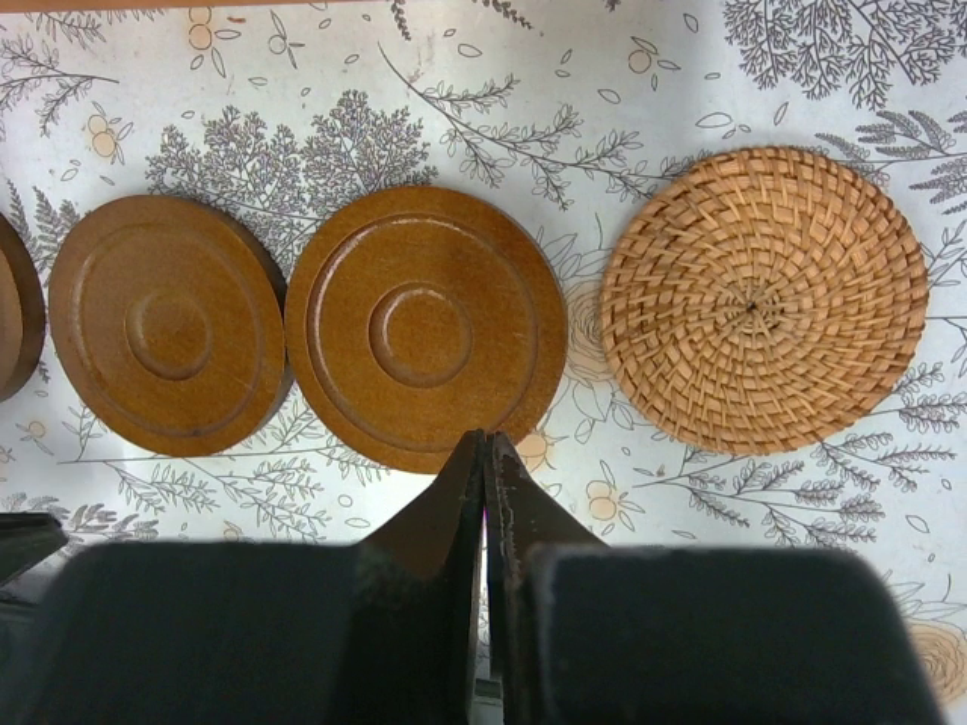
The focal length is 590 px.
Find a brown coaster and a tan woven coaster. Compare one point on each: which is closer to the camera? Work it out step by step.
Brown coaster: pixel (428, 331), depth ≈ 22.4 cm
Tan woven coaster: pixel (763, 293), depth ≈ 20.2 cm
Comparison: 20.2 < 22.4
Answer: tan woven coaster
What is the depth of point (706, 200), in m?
0.199
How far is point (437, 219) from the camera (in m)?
0.210
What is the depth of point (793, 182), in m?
0.191
